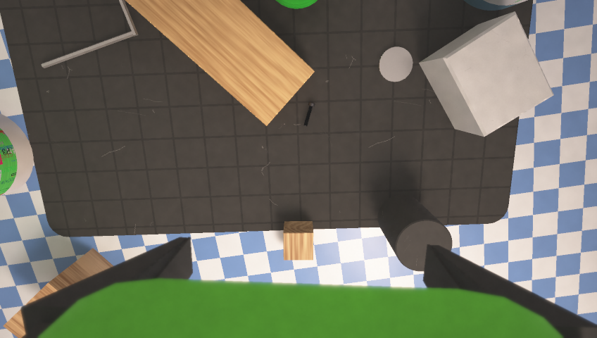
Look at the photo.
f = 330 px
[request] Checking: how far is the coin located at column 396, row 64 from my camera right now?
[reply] Its depth is about 23 cm.
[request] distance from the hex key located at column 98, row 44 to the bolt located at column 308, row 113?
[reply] It's about 15 cm.
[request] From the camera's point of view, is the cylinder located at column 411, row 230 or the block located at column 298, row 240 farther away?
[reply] The block is the farther one.
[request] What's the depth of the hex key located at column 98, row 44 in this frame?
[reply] Estimated at 23 cm.
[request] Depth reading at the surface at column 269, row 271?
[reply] 27 cm, roughly.
